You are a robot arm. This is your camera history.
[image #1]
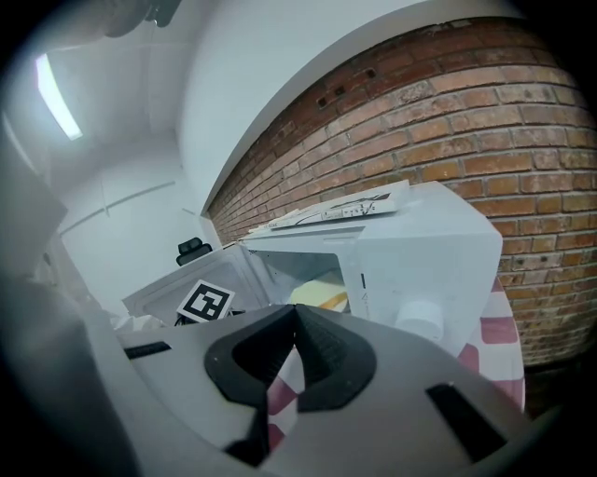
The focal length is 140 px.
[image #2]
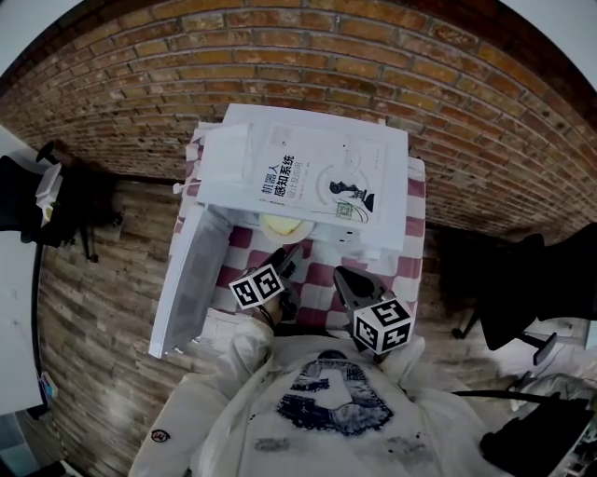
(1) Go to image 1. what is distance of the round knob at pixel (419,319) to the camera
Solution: 68 millimetres
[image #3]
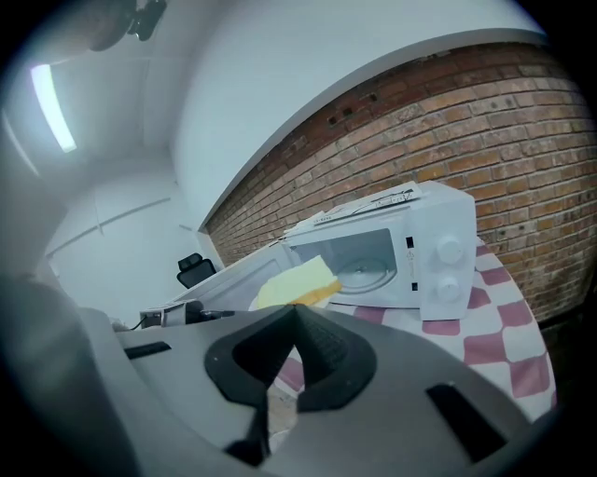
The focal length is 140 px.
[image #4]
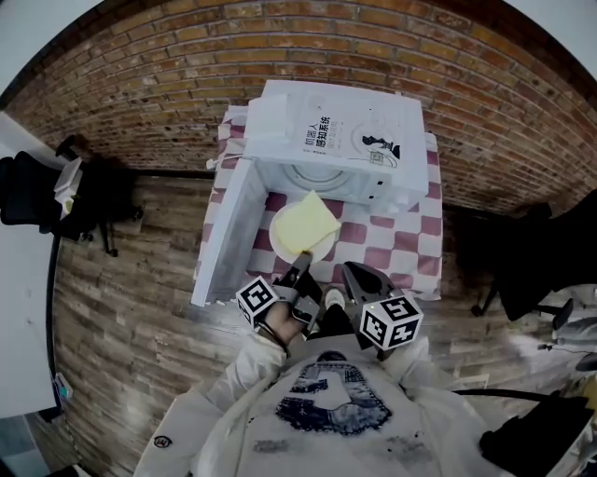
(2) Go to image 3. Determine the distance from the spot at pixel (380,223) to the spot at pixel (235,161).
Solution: 877 millimetres
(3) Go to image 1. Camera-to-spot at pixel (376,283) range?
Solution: 102 millimetres
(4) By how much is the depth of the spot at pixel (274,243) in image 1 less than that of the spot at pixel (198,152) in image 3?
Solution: 811 millimetres
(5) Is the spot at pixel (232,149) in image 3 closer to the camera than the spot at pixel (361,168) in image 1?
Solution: no
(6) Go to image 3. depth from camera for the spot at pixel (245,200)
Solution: 1096 millimetres
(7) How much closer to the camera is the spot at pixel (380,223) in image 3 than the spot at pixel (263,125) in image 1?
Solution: 297 millimetres
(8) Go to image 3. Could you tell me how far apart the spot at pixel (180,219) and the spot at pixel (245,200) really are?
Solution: 1707 millimetres
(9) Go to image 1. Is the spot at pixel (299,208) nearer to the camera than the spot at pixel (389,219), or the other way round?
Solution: the spot at pixel (389,219)
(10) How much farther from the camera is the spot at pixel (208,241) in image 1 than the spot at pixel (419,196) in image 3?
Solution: 1949 millimetres
